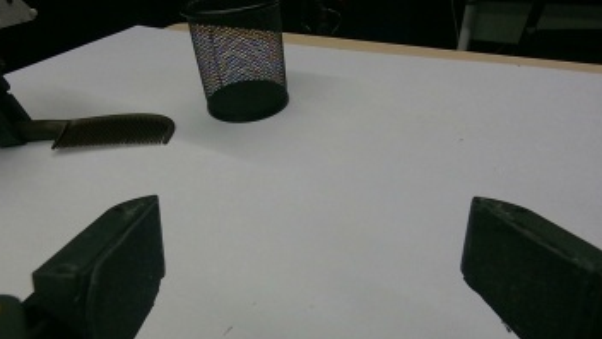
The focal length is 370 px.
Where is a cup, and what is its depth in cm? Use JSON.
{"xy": [231, 16], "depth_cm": 28.8}
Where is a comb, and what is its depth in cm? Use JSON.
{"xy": [127, 127], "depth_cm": 35.5}
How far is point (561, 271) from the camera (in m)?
0.067
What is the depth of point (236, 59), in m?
0.312
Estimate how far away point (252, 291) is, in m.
0.203
